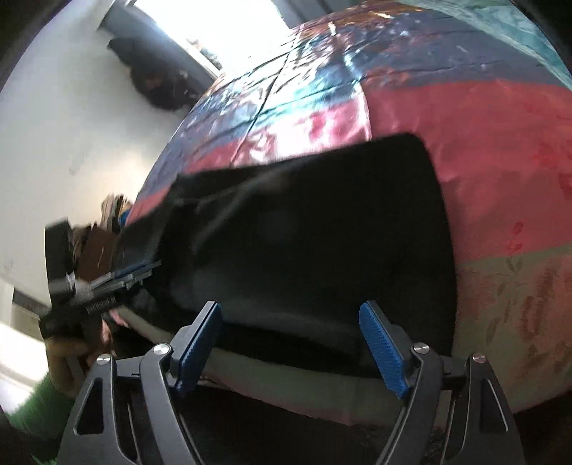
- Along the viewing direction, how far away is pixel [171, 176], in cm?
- 50.8 centimeters
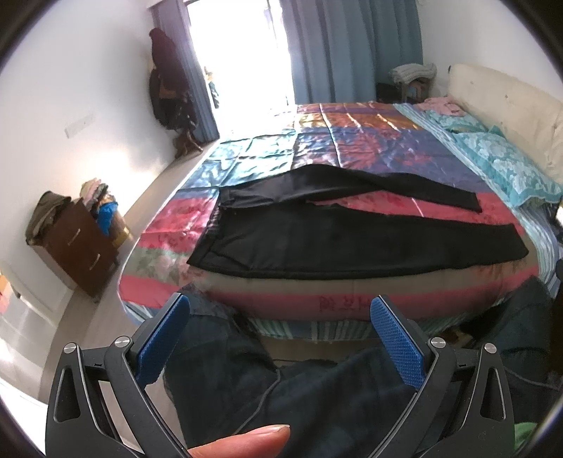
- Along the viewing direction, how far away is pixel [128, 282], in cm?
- 50.0 centimeters
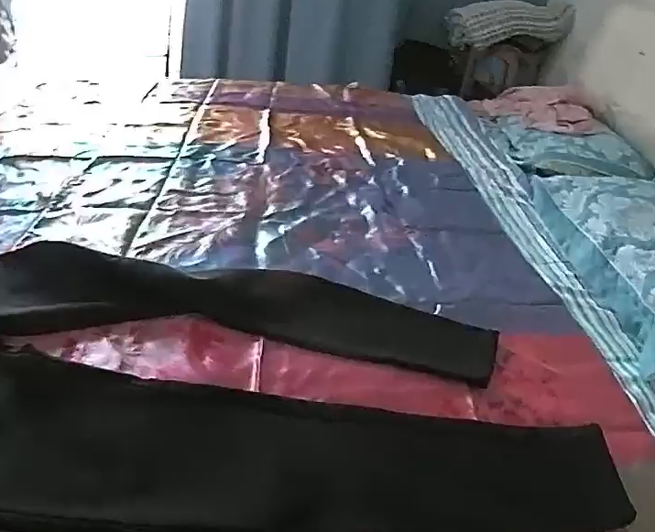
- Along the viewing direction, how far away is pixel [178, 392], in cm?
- 51.1 centimeters
